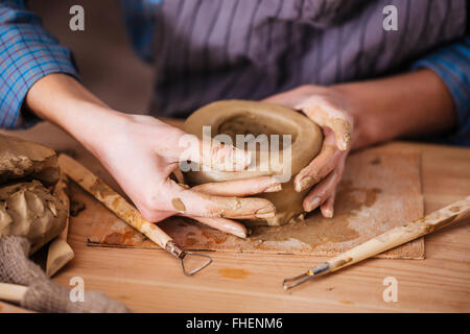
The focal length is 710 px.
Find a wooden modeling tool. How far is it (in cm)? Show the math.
Position in the image: (125, 211)
Edges: (59, 158), (202, 269)
Size in pixels = sqrt((202 - 59)**2 + (269 - 158)**2) = 181 px
Real size ~ 18.0 cm
Distance from the camera = focal length * real size / size in pixels = 710 * 18.0 / 181 = 70.6 cm
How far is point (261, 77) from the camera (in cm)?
89.9
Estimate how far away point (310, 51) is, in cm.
87.5
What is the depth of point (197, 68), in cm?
90.7
